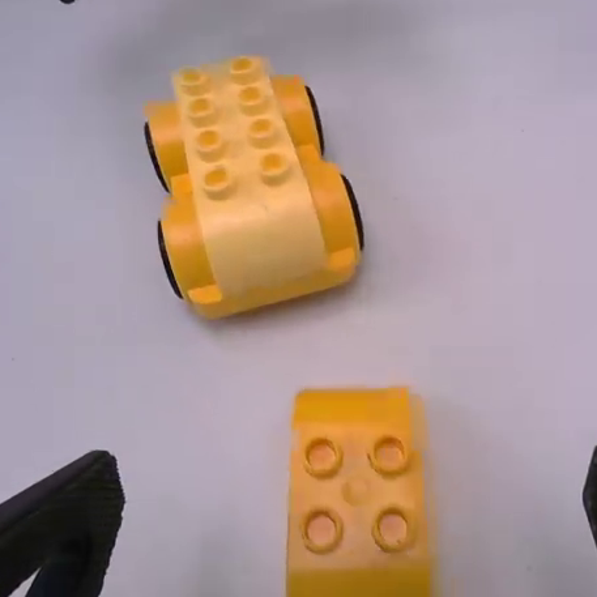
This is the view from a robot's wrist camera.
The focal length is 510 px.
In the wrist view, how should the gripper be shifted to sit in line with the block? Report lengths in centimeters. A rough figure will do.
It needs 0 cm to the right and 2 cm down.
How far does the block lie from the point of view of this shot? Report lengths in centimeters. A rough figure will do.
Maybe 12 cm.
